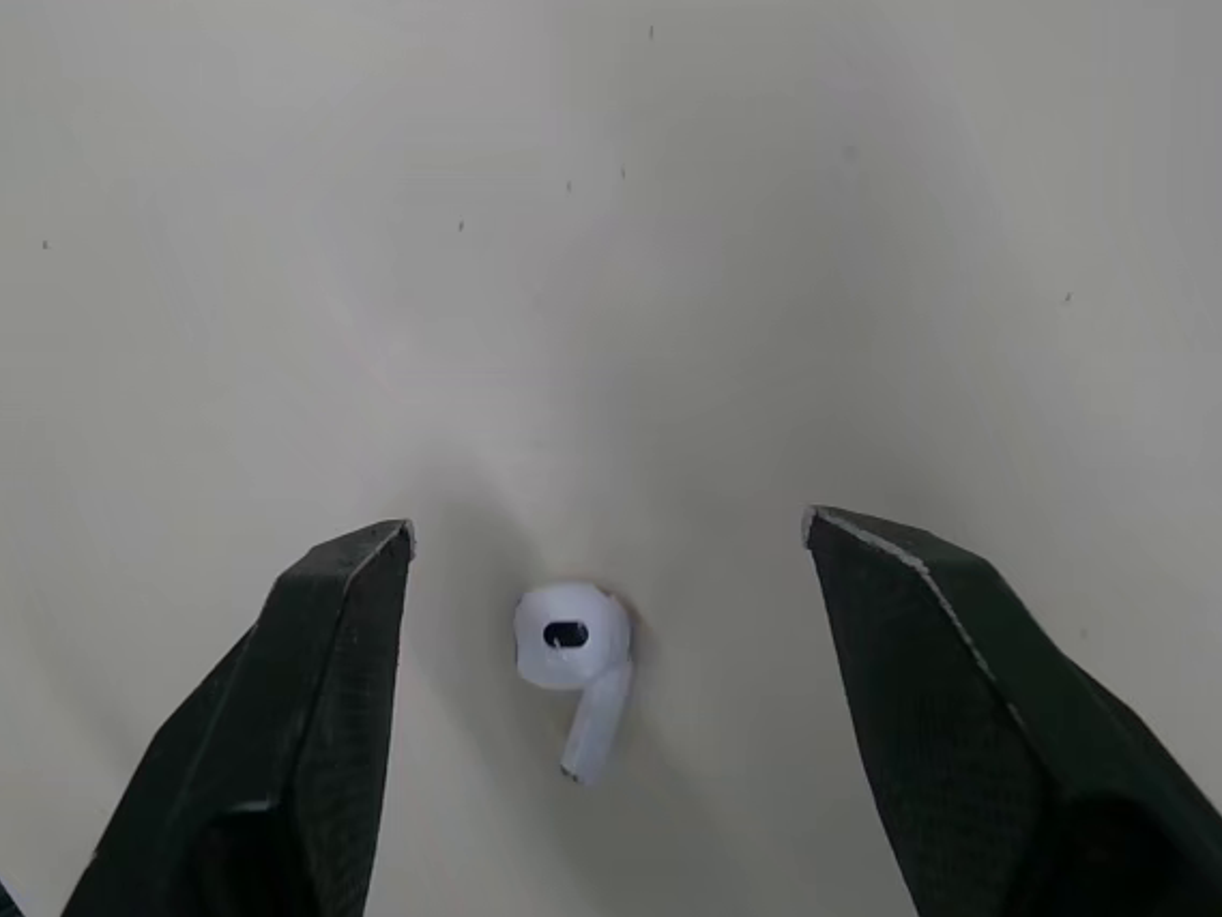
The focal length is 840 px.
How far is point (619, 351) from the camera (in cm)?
12.5
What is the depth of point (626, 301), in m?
0.124
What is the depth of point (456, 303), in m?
0.126
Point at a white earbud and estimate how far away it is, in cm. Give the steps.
Location: (572, 628)
Endpoints: (570, 582), (580, 782)
Apparent span = sqrt((580 - 570)^2 + (782 - 582)^2) = 200 px
Real span ≈ 3.1 cm
Distance from the camera = focal length * real span / apparent span = 840 * 3.1 / 200 = 13.0 cm
